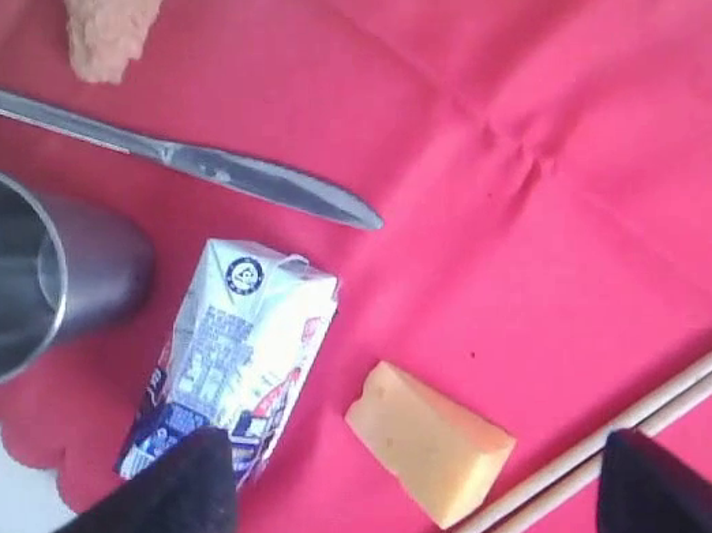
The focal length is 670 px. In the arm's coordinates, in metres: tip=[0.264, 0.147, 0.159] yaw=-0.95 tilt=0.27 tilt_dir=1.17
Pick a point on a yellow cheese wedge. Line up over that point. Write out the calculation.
Yellow cheese wedge: pixel (442, 451)
Spot straight below the gripper: (468, 319)
Gap right in the image ~ -0.007 m
Gap up in the image ~ -0.046 m
Image right, in the arm's axes = (cos(yaw), sin(yaw)) = (cos(-0.95), sin(-0.95)) = (0.582, -0.813)
Image up, in the arm's axes = (-sin(yaw), cos(yaw)) = (0.813, 0.582)
Move = gap right * image right + gap up * image up = -0.007 * (0.582, -0.813) + (-0.046) * (0.813, 0.582) = (-0.041, -0.021) m
New position = tip + move = (0.264, 0.147) + (-0.041, -0.021) = (0.223, 0.126) m
Length of the move = sqrt((-0.041)**2 + (-0.021)**2) = 0.046 m
Already lined up (within 0.02 m)? 0.046 >= 0.02, so no
